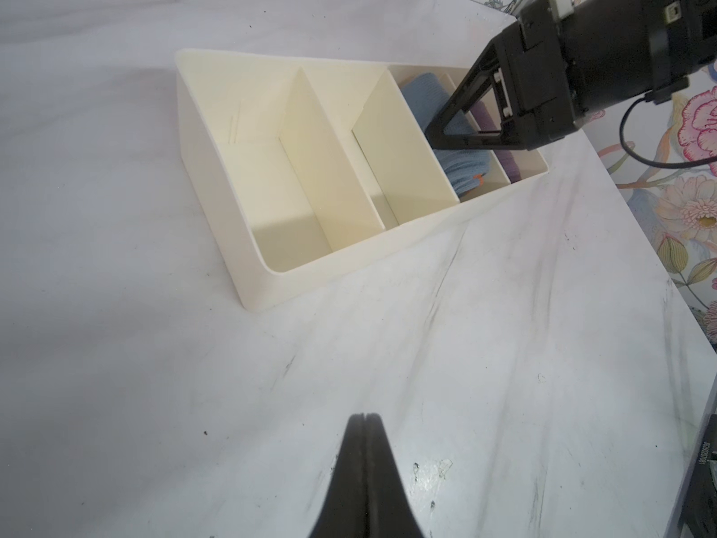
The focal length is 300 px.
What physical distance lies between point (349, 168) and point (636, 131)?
687 mm

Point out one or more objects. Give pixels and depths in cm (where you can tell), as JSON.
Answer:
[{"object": "desk", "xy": [498, 372], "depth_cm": 26.4}, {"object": "box", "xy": [312, 279]}]

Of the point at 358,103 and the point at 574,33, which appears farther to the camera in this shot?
the point at 358,103

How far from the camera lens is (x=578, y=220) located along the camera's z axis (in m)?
0.434

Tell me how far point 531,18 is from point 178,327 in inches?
9.42

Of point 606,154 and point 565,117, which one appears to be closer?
point 565,117

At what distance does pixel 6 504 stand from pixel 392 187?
10.42 inches

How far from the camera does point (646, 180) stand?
0.570m

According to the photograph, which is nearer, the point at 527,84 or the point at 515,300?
the point at 527,84

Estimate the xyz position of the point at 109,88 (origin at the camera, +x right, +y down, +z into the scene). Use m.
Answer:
(-0.161, -0.109, 0.196)

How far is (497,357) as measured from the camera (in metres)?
0.269

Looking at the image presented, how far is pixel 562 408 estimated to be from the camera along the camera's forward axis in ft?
0.938

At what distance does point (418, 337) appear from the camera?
238mm

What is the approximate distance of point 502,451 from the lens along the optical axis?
0.238 m

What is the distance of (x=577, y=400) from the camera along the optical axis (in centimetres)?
29.9

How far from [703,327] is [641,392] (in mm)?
371

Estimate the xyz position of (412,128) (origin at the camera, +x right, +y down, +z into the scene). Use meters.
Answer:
(0.042, -0.102, 0.230)

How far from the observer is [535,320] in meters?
0.311
